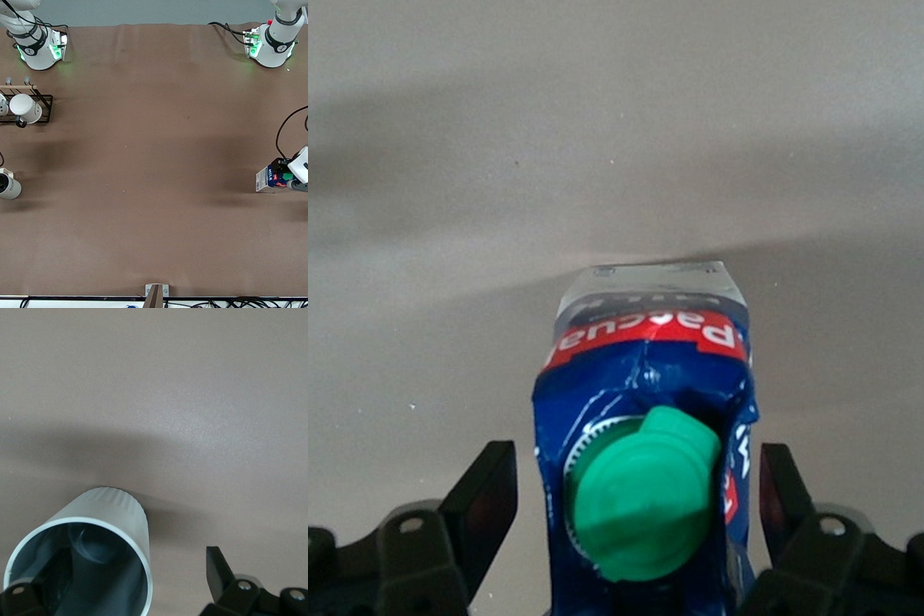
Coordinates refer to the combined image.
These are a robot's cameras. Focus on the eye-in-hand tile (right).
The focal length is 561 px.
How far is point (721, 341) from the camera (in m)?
0.133
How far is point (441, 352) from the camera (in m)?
0.307
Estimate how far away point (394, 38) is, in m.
0.275
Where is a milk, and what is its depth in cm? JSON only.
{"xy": [646, 400], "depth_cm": 12.2}
